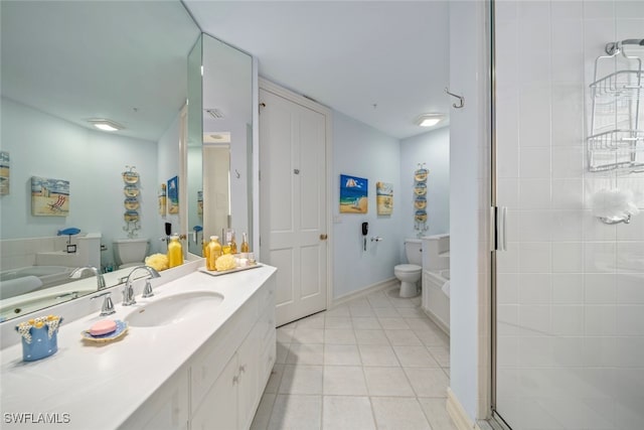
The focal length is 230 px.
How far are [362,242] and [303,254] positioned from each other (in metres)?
1.14

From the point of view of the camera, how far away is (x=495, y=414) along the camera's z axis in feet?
3.76

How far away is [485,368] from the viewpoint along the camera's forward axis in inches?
45.6

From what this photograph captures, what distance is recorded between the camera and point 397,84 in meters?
2.45

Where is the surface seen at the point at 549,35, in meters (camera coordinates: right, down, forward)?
(1.16, -0.91, 1.17)

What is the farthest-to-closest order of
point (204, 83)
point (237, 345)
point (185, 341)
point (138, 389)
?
point (204, 83), point (237, 345), point (185, 341), point (138, 389)

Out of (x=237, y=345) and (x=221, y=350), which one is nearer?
(x=221, y=350)

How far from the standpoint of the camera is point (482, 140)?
3.77 ft

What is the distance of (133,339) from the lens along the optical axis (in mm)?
734

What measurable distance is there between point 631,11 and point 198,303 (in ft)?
8.69

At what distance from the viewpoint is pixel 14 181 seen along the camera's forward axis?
2.42 ft

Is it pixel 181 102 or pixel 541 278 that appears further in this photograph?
pixel 181 102

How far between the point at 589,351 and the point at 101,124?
264cm

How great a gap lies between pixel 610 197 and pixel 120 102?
2472 mm

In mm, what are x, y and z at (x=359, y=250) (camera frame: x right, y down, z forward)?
(559, 521, 3400)

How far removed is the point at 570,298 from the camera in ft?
3.99

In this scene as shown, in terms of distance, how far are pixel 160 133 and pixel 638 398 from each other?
2.82 meters

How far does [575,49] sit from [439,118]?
2089 millimetres

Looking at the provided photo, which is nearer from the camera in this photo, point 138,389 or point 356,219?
point 138,389

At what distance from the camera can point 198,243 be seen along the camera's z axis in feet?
5.60

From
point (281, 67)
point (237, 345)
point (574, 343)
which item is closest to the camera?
point (237, 345)

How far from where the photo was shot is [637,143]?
45.5 inches

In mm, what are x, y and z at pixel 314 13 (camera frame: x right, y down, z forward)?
(-53, -1403, 1601)
